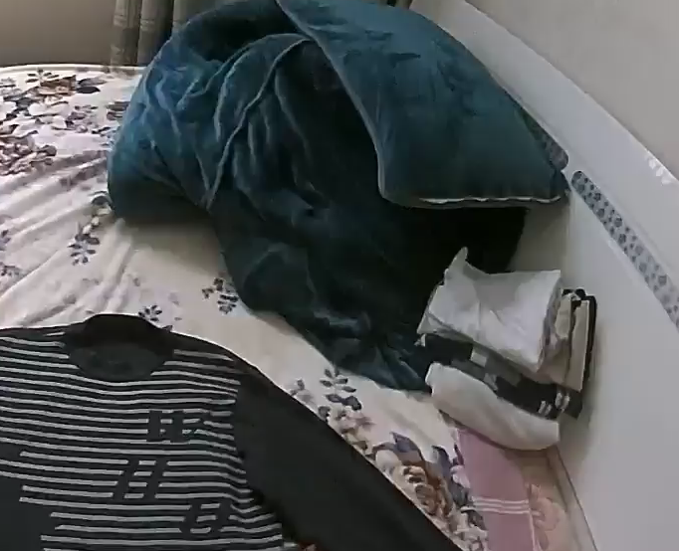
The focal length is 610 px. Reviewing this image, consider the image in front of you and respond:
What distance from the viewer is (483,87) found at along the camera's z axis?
3.411ft

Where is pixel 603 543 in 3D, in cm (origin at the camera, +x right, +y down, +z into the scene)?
(41.5, 37.0, 78.4)

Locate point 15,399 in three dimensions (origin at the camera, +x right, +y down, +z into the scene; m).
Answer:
(-0.410, 0.151, 0.681)

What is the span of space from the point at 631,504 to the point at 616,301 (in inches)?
12.00

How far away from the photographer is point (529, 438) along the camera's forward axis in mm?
863

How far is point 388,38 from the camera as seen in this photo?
1.067 meters

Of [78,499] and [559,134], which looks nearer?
[78,499]

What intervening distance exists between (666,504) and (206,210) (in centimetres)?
82.2

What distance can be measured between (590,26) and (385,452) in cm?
86.1

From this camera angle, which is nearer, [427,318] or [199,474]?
[199,474]

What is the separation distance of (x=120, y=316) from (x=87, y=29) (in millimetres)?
1196

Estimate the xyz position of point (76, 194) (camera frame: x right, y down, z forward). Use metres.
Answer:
(-0.472, -0.161, 1.033)

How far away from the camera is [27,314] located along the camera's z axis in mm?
809

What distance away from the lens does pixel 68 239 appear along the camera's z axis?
950 millimetres

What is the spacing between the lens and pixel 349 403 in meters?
0.856

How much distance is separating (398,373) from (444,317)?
0.374 feet

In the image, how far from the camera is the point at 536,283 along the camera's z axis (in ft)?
3.134

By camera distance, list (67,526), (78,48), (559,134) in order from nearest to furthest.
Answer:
(67,526) < (559,134) < (78,48)

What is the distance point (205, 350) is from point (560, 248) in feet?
2.083

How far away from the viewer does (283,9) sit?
115.8 centimetres

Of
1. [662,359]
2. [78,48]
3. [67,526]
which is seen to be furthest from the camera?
[78,48]

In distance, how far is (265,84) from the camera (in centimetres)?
104.4
